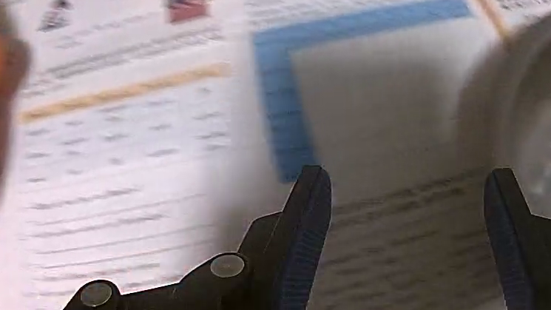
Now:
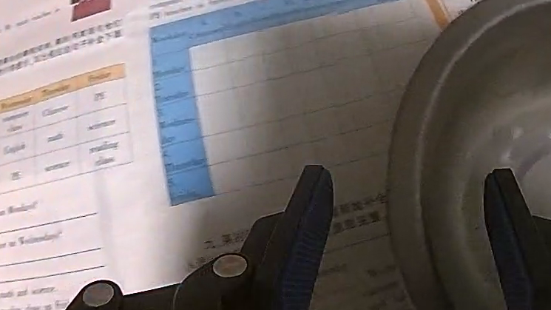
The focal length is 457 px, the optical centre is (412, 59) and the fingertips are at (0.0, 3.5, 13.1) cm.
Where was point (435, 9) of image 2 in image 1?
[497, 25]
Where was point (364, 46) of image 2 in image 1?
[442, 55]
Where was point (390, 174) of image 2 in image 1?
[469, 158]
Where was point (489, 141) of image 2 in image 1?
[543, 133]
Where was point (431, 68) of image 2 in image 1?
[498, 74]
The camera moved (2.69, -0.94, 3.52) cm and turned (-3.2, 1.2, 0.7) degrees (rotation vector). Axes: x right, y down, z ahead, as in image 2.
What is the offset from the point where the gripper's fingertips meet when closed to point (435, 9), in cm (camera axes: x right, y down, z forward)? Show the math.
Match in image 1: (497, 25)
Lens distortion: small
Without the rotation = (497, 25) rotated by (3.2, -1.2, -0.7) degrees = (487, -2)
Parallax in x = 487 - 435 = 52 px
Pixels from centre = 487 - 412 = 75 px
Depth = (focal length · move right - pixels from centre · move ahead) / parallax = (457 · 2.69 - 75 · 3.52) / 52 = (1229.33 - 264) / 52 = 965.33 / 52 = 18.6 cm
Right of the camera = (x - centre x) · depth / focal length = (435 - 412) · 18.6 / 457 = 0.9 cm
Down from the camera = (y - centre y) · depth / focal length = (9 - 59) · 18.6 / 457 = -2.0 cm
Offset = (right, down, depth) - fingertips = (0.9, -2.0, 18.6) - (0.0, 3.5, 13.1) = (0.9, -5.5, 5.5) cm
Is that point where the fingertips would close? no
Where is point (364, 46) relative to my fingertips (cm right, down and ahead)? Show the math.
Match in image 1: (442, 55)
Lens distortion: small
Without the rotation = (442, 55) rotated by (3.2, -1.2, -0.7) degrees = (432, 29)
Parallax in x = 432 - 364 = 68 px
Pixels from centre = 432 - 412 = 20 px
Depth = (focal length · move right - pixels from centre · move ahead) / parallax = (457 · 2.69 - 20 · 3.52) / 68 = (1229.33 - 70.4) / 68 = 1158.93 / 68 = 17.0 cm
Right of the camera = (x - centre x) · depth / focal length = (364 - 412) · 17.0 / 457 = -1.8 cm
Down from the camera = (y - centre y) · depth / focal length = (46 - 59) · 17.0 / 457 = -0.5 cm
Offset = (right, down, depth) - fingertips = (-1.8, -0.5, 17.0) - (0.0, 3.5, 13.1) = (-1.8, -4.0, 3.9) cm
Is that point where the fingertips would close? no
